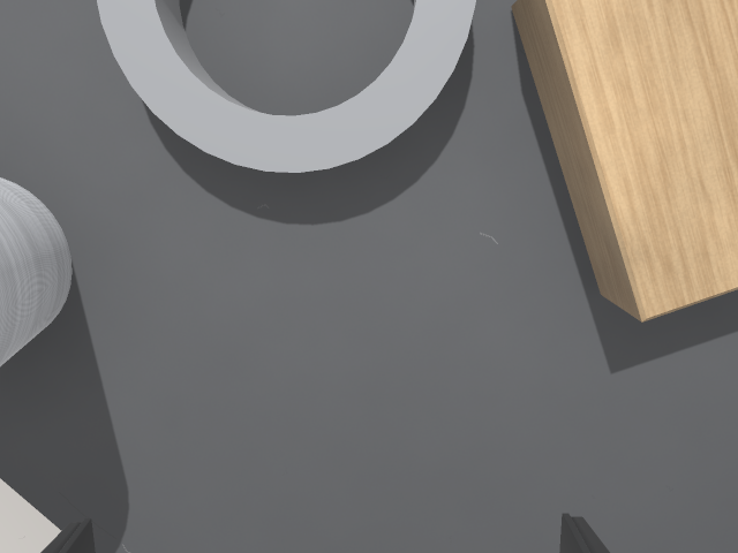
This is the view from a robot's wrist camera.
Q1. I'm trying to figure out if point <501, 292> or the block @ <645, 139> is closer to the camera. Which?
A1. block @ <645, 139>

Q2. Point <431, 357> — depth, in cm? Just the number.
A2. 22.0

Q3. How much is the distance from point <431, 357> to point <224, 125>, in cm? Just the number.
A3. 10.7

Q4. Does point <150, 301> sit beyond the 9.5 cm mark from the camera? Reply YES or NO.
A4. YES

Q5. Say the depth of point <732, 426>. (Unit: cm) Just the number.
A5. 22.3

